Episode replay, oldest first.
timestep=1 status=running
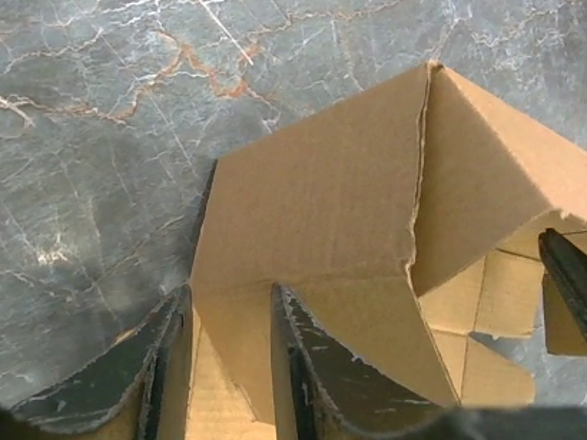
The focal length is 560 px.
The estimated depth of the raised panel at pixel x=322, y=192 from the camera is 0.158 m.
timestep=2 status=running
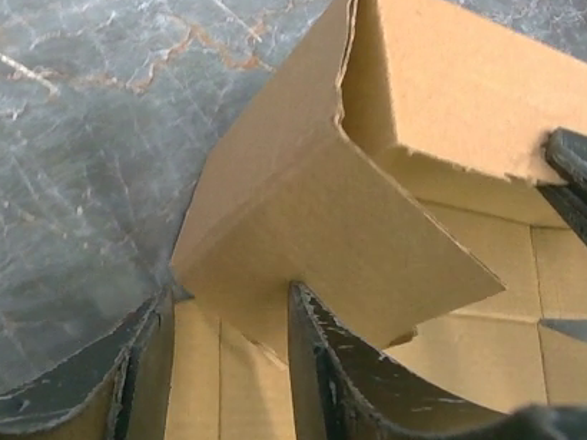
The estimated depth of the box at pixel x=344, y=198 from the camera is 0.131 m.
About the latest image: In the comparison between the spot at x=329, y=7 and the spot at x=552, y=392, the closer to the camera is the spot at x=329, y=7.
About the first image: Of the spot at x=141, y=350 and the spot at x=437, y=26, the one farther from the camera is the spot at x=437, y=26.
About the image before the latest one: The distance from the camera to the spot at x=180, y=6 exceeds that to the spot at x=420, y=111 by 0.050 m.
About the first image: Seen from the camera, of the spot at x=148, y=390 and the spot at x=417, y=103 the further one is the spot at x=417, y=103.
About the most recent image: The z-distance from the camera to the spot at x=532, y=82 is 0.166 m.
